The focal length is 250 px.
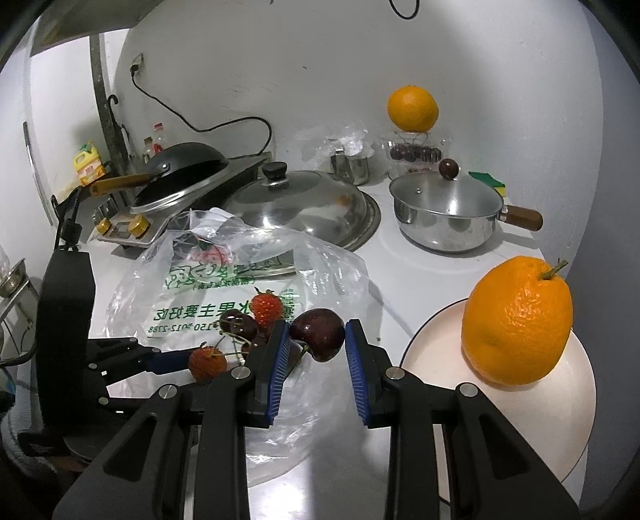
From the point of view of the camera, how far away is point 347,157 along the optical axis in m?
0.458

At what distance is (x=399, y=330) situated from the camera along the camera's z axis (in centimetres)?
21.7

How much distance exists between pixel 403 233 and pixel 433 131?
0.316 m

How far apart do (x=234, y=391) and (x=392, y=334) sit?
0.585 feet

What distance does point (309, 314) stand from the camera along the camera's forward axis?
0.123 metres

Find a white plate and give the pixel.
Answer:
(520, 412)

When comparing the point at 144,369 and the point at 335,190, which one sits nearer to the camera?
the point at 144,369

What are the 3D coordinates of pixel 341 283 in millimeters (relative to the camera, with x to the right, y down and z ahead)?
(21, 18, 208)

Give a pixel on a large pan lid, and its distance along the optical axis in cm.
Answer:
[304, 208], 34.3 cm

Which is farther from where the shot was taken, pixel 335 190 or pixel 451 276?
pixel 335 190

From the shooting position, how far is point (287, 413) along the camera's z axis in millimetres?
159

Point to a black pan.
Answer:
(180,168)

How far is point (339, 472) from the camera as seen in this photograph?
0.406 feet

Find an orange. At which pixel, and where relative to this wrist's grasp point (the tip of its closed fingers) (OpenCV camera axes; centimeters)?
[516,320], offset (11.7, -0.2, -2.2)

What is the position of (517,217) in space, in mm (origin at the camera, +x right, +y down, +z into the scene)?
(268, -59, 245)

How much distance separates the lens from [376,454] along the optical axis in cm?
13.1

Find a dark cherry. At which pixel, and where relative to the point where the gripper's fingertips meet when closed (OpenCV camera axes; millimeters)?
(318, 334), offset (0, -2, -15)

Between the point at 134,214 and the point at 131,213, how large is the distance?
2.6cm

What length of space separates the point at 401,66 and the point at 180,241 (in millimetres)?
563

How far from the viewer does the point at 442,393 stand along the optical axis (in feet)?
0.224

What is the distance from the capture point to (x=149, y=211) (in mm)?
403

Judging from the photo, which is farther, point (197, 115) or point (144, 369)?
point (197, 115)
